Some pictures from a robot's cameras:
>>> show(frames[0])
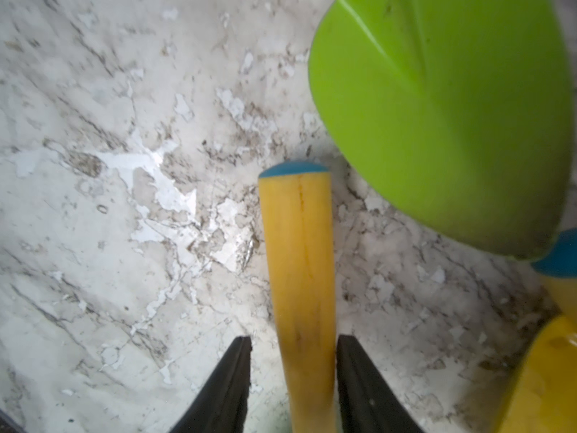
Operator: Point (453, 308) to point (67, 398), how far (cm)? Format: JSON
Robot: {"answer_cm": 20.9}
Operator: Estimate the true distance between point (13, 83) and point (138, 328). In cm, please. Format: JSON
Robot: {"answer_cm": 11.4}
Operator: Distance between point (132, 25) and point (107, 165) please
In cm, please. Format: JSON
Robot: {"answer_cm": 5.3}
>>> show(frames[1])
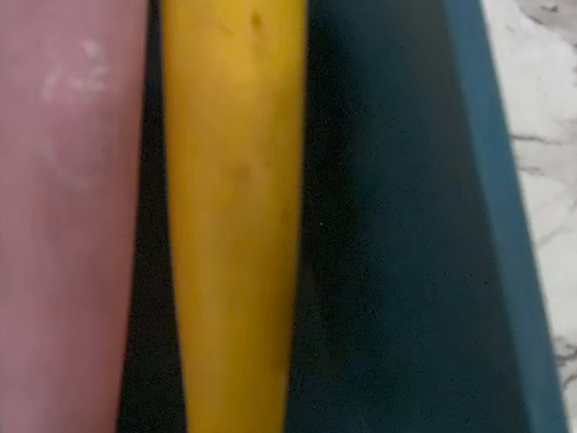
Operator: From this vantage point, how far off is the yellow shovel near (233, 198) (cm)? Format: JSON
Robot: {"answer_cm": 9.8}
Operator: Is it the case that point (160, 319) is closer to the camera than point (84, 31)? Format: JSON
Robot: {"answer": false}
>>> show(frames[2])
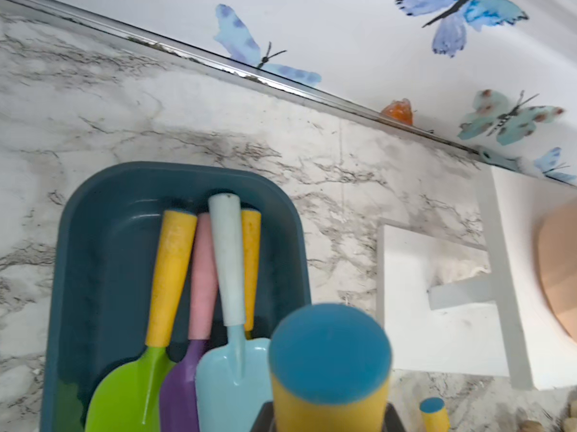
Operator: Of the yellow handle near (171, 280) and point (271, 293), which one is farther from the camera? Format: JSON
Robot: {"answer": "point (271, 293)"}
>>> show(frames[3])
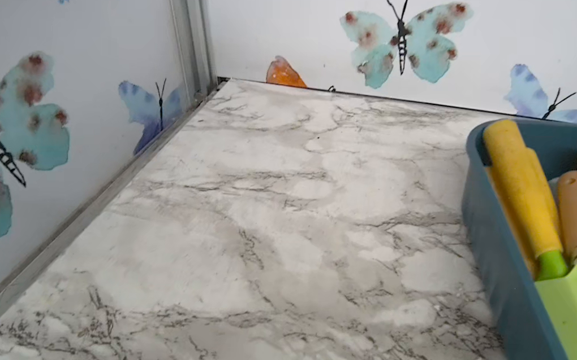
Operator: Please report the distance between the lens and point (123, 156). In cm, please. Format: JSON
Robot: {"answer_cm": 45.6}
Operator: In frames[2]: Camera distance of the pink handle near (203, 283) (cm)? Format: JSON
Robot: {"answer_cm": 27.5}
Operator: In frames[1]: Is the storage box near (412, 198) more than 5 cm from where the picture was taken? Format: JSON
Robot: {"answer": true}
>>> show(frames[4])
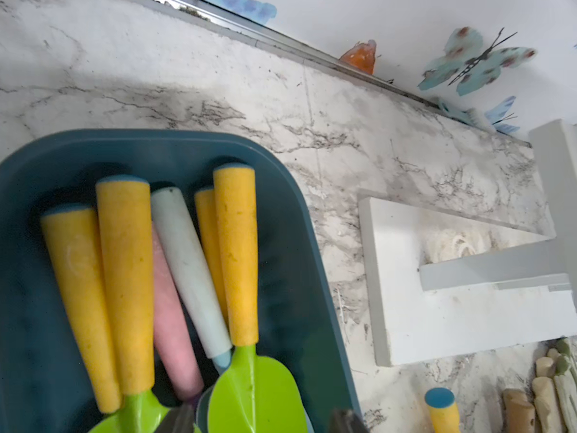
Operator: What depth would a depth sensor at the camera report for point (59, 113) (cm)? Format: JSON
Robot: {"answer_cm": 19.6}
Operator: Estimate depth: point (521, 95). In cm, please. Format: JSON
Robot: {"answer_cm": 57.5}
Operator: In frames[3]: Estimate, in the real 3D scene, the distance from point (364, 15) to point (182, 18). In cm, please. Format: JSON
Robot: {"answer_cm": 23.2}
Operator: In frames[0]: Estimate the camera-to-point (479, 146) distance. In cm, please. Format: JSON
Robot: {"answer_cm": 8.4}
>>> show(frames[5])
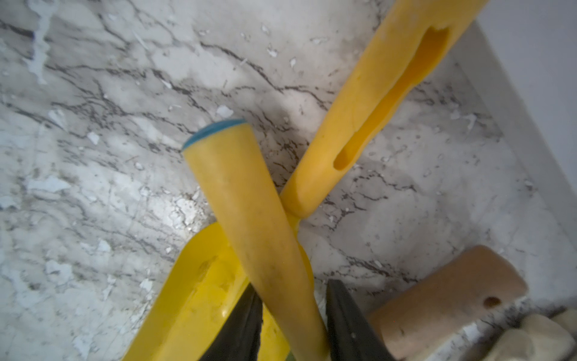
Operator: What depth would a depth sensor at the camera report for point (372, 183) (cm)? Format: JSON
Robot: {"answer_cm": 10.8}
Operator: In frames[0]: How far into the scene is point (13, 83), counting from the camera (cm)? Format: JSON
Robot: {"answer_cm": 10.0}
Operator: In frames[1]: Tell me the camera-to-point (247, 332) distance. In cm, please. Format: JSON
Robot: {"answer_cm": 10.3}
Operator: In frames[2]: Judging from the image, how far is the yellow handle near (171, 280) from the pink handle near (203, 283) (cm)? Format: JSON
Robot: {"answer_cm": 2.5}
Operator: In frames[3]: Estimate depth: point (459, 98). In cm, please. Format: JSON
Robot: {"answer_cm": 48.0}
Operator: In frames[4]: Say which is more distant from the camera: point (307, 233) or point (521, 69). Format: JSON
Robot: {"answer": "point (521, 69)"}
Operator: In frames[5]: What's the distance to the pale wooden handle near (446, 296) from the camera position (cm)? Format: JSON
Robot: {"answer_cm": 9.7}
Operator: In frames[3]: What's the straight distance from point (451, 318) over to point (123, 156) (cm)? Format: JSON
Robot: {"answer_cm": 38.2}
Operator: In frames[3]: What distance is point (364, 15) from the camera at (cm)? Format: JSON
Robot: {"answer_cm": 45.9}
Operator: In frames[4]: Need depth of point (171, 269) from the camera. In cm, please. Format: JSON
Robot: {"answer_cm": 19.0}
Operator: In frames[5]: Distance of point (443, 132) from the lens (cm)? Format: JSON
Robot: {"answer_cm": 10.7}
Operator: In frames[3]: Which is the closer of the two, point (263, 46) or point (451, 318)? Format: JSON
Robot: {"answer": "point (451, 318)"}
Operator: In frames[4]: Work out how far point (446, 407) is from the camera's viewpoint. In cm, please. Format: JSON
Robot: {"answer_cm": 29.1}
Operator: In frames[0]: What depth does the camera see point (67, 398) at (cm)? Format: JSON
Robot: {"answer_cm": 13.9}
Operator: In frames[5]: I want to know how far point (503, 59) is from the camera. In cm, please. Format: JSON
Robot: {"answer_cm": 8.7}
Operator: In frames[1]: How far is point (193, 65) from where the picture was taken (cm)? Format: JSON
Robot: {"answer_cm": 9.6}
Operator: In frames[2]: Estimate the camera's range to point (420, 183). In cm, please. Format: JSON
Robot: {"answer_cm": 43.7}
